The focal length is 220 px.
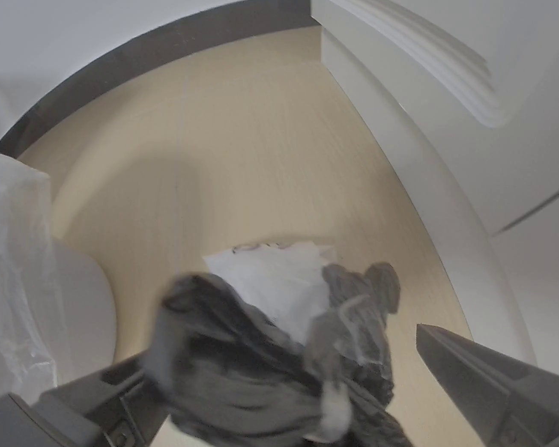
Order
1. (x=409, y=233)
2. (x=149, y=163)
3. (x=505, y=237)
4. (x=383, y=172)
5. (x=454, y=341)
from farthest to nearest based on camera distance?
(x=149, y=163) > (x=383, y=172) > (x=409, y=233) > (x=505, y=237) > (x=454, y=341)

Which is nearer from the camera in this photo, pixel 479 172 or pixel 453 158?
pixel 479 172

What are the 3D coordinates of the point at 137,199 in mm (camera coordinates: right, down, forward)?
(-194, -32, 277)

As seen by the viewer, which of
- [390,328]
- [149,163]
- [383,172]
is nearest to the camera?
[390,328]

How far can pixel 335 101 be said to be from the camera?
301 mm

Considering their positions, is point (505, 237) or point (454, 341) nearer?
point (454, 341)

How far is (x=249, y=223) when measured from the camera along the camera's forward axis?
0.24 m

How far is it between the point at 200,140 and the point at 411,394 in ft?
1.27

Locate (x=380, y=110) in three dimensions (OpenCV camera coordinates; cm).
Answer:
(11.6, -13.5, 22.6)

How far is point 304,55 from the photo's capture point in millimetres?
366

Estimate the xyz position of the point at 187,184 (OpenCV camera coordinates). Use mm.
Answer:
(-117, -48, 272)

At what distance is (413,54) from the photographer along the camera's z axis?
4.87 inches

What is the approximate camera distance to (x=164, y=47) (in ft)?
1.29

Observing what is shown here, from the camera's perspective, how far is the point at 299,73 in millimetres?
342

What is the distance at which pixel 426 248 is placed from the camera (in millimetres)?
196

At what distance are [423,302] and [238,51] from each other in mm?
549

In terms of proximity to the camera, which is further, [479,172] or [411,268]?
[411,268]

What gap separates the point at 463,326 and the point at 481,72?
0.21 meters

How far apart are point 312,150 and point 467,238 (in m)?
0.20

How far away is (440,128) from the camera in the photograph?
127 mm

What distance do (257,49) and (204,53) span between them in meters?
0.13

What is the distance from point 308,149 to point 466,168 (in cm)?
18.6

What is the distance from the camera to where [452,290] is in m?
0.17
